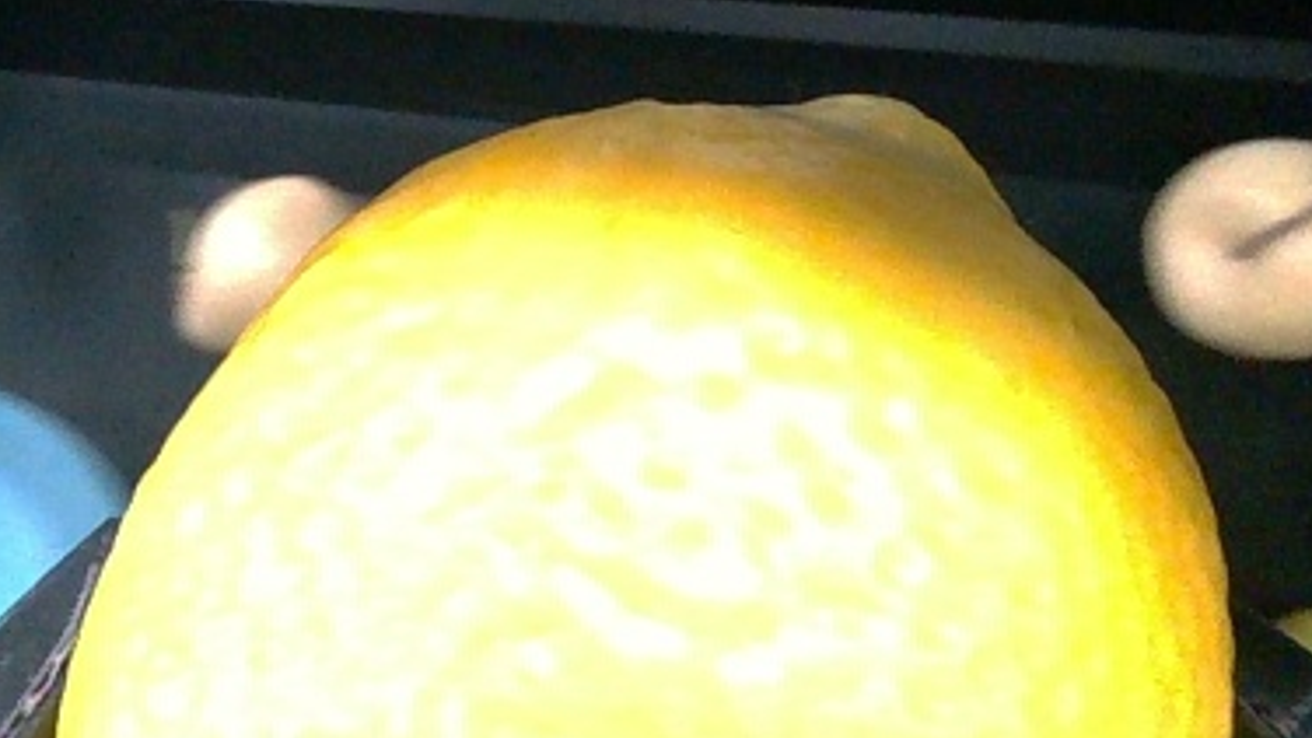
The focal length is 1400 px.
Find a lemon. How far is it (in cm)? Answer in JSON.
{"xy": [659, 627], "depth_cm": 6.1}
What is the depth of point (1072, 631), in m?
0.06
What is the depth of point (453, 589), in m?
0.06
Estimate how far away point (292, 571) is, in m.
0.06
